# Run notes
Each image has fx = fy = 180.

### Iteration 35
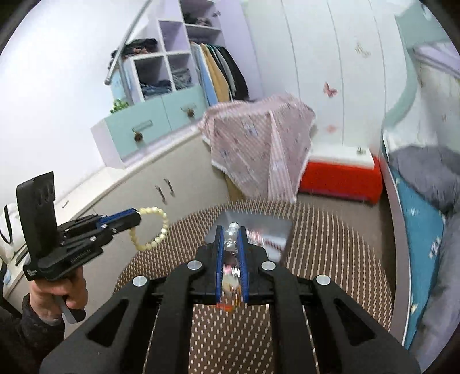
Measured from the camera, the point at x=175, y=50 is 98.9 cm away.
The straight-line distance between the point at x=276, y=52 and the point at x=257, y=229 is 153.4 cm.

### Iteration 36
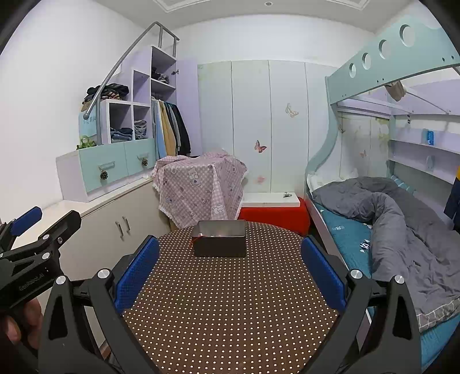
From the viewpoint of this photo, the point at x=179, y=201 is 128.4 cm away.
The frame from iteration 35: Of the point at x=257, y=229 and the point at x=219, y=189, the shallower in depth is the point at x=257, y=229.
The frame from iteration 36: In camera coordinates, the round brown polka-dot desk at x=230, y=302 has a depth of 30.6 cm.
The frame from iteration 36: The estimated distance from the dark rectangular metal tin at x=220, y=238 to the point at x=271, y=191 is 153.8 cm.
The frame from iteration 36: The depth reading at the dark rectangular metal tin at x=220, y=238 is 43.4 cm.
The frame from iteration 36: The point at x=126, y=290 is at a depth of 6.3 cm.
